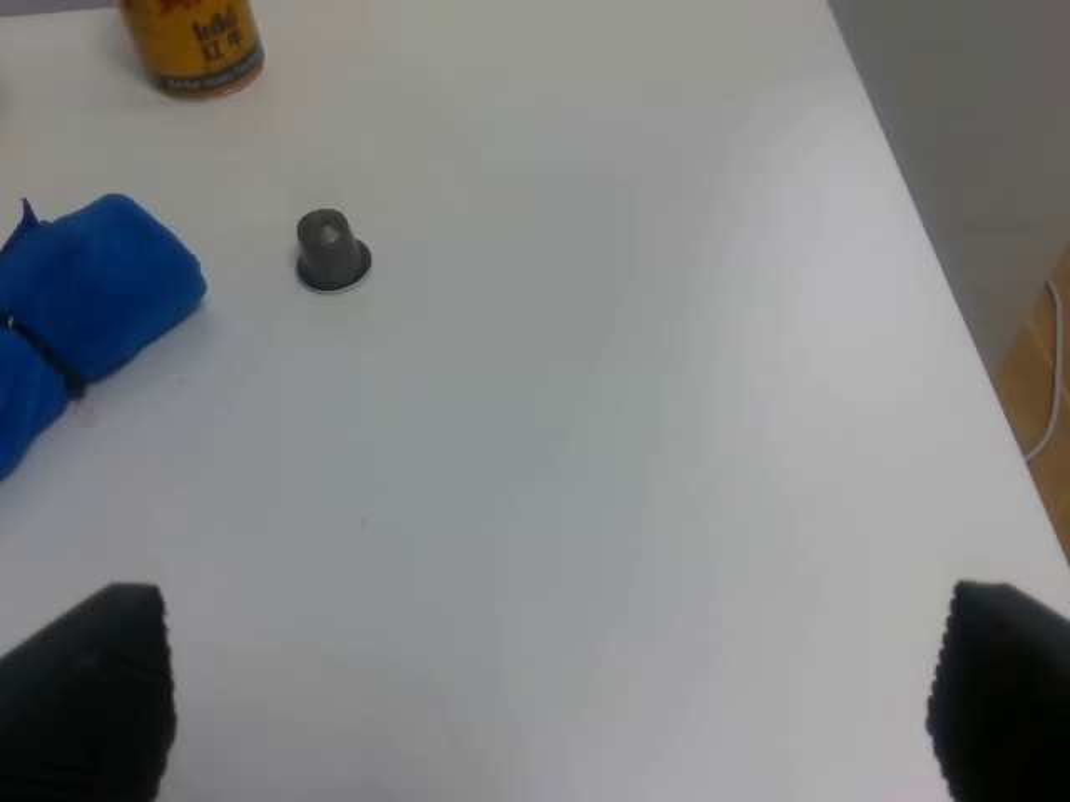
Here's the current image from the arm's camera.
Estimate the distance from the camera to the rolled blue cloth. 41.7 centimeters.
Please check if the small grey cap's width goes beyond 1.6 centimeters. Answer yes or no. Yes.
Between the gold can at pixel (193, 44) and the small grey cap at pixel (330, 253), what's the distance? 15.9 centimeters.
